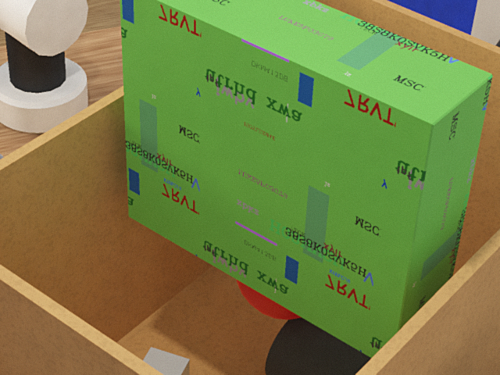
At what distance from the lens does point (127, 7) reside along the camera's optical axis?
0.651m

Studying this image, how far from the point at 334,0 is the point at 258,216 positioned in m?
0.250

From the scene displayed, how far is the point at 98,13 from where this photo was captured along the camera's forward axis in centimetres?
274.8

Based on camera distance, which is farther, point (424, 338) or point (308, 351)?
point (308, 351)

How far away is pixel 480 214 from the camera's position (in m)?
0.861

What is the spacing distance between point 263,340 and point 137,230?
13.5 cm

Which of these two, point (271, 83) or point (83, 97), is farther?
point (83, 97)

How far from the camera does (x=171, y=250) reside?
2.805 ft

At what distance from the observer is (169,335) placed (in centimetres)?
85.7

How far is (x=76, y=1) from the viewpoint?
99.4 centimetres

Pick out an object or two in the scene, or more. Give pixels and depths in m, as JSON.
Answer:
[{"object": "box", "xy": [301, 154], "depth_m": 0.616}]

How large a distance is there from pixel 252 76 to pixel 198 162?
0.086m

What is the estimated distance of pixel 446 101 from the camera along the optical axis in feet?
1.845

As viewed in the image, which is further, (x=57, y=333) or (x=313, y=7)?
(x=313, y=7)

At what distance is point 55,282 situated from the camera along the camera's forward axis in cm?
75.2

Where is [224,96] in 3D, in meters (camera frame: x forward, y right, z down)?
(0.634, -0.014, -0.051)

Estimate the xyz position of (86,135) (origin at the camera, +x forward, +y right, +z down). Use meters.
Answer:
(0.709, -0.102, -0.032)

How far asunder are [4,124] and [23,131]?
20 mm
